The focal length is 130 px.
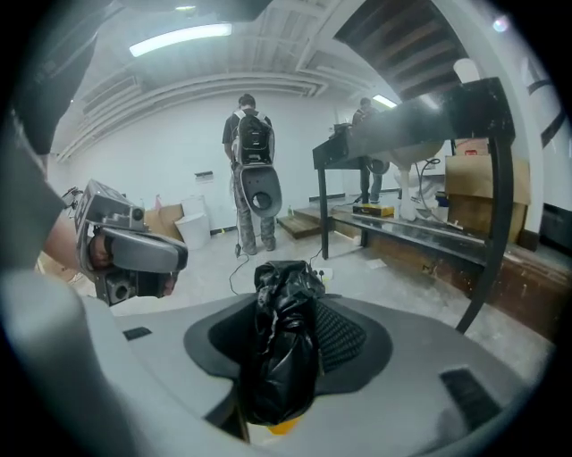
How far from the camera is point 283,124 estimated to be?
2.04 meters

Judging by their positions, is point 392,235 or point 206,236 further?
point 206,236

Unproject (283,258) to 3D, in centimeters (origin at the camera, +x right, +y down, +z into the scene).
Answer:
(-1.8, 25.9, 116.2)

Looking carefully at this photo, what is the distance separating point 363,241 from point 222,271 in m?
1.25

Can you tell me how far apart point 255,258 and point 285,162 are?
176.3 cm

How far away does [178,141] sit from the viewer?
1.64 metres

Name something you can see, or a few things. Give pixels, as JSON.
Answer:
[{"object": "crumpled black plastic bag", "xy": [281, 362]}]

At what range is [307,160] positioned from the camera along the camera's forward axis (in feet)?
7.57

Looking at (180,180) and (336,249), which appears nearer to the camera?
(336,249)

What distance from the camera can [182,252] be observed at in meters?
0.12

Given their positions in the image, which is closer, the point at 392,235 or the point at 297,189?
the point at 392,235

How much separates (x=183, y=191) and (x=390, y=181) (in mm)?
4581

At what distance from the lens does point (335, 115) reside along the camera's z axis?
2.23 metres

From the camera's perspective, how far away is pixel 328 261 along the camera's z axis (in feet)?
3.35

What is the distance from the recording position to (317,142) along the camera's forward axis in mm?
2282

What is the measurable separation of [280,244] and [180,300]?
1.04 metres

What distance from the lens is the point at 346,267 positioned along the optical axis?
35.71 inches

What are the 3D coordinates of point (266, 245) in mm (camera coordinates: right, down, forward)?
(-194, 175, 1359)
